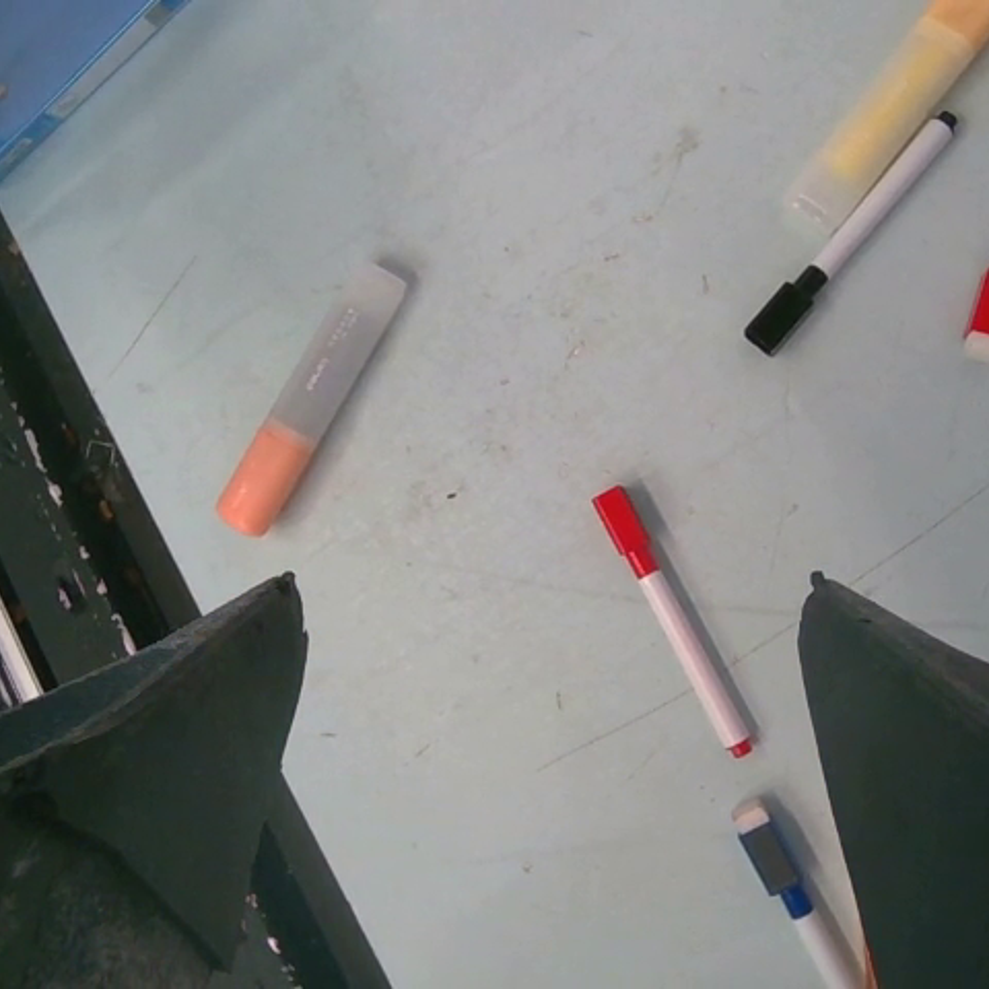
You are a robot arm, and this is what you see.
Going by the photo, to move the yellow highlighter near x=858, y=159 to where the orange highlighter near x=277, y=462 is, would you go right or left?
left
Which way should the gripper move sideways to line up with the blue case near x=3, y=60, left or right?
left
Given that the yellow highlighter near x=858, y=159 won't move, must the red-capped marker near x=615, y=509 go left or right to reach it?
right
If the robot picked up the blue-capped marker near x=761, y=843, would it need to carry it left or right to reach the blue case near x=3, y=60?
left
To bring the red-capped marker near x=615, y=509 over to the yellow highlighter near x=858, y=159, does the robot need to move it down or up in the image?
up
